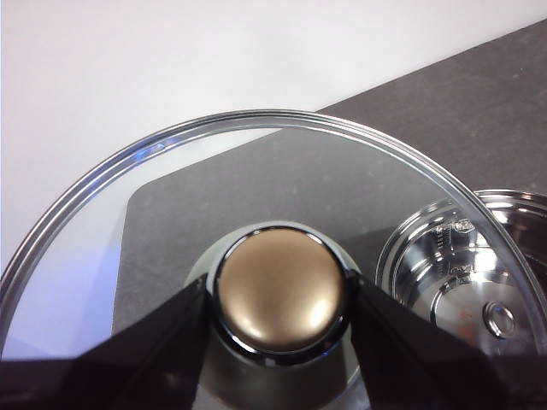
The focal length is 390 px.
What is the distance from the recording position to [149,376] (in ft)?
0.266

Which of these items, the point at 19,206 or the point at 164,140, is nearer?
the point at 164,140

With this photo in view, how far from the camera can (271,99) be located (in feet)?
2.687

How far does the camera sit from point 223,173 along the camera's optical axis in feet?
2.765

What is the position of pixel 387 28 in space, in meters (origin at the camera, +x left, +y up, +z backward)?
(-0.211, 0.348, -0.766)

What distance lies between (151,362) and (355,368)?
6.2cm

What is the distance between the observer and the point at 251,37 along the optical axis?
2.385ft

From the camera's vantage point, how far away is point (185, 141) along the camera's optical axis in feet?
0.500

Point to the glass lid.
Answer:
(172, 196)

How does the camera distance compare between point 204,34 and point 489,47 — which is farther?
point 489,47

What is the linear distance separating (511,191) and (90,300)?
96.0 cm

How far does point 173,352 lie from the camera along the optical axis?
0.092 m

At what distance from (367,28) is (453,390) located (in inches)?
31.54

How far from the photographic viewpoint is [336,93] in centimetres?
84.5

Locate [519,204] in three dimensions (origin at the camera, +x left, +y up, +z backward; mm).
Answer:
(-261, 1, -426)

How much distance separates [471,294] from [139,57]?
0.655 m

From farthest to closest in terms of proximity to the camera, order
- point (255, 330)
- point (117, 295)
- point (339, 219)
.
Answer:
point (117, 295) > point (339, 219) > point (255, 330)

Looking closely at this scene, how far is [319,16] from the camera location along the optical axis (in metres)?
0.726
